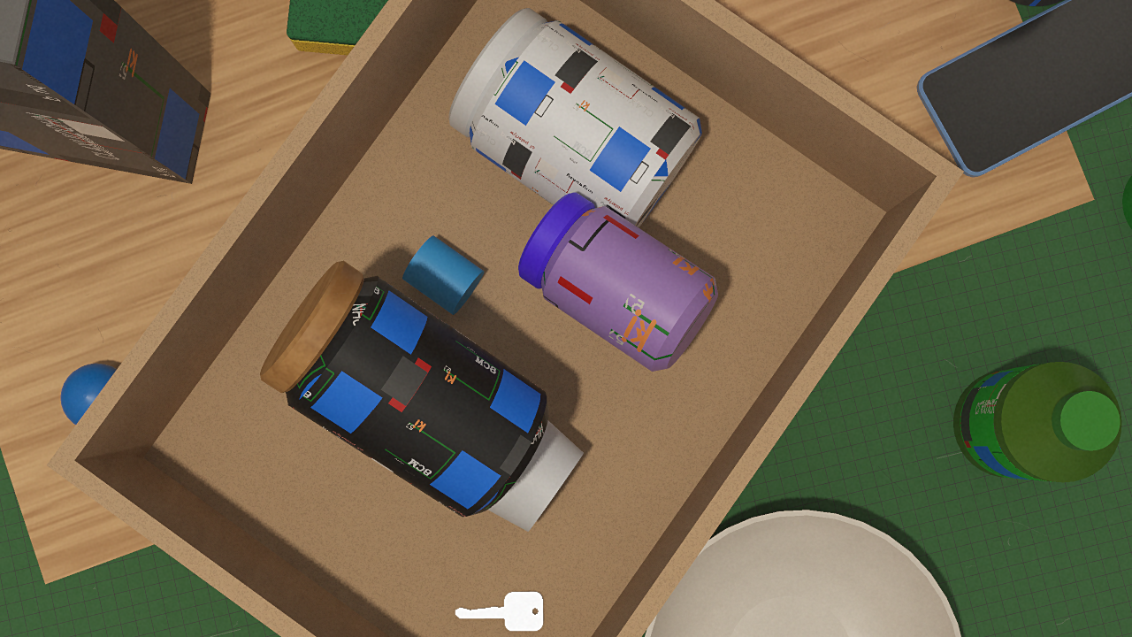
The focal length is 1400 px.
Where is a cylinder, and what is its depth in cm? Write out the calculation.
Position in the image: (442, 274)
Edge pixels: (414, 255), (470, 294)
Apparent size = √((470 − 414)² + (294 − 255)²) = 68 px
Real size ≈ 4.0 cm
Distance from the camera = focal length × real size / apparent size = 1400 × 4.0 / 68 = 82.4 cm
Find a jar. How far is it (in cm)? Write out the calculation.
Position in the image: (408, 390)
Edge pixels: (366, 455), (452, 327)
Apparent size = √((452 − 366)² + (455 − 327)²) = 154 px
Real size ≈ 7.6 cm
Distance from the camera = focal length × real size / apparent size = 1400 × 7.6 / 154 = 69.1 cm
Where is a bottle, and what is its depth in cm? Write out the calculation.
Position in the image: (1038, 423)
Edge pixels: (1037, 364), (1037, 479)
Apparent size = 479 − 364 = 115 px
Real size ≈ 6.1 cm
Distance from the camera = focal length × real size / apparent size = 1400 × 6.1 / 115 = 74.3 cm
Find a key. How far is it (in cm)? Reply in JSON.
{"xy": [512, 611], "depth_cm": 82.8}
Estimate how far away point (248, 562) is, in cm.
76.8
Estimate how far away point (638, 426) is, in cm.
84.0
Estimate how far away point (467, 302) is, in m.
0.847
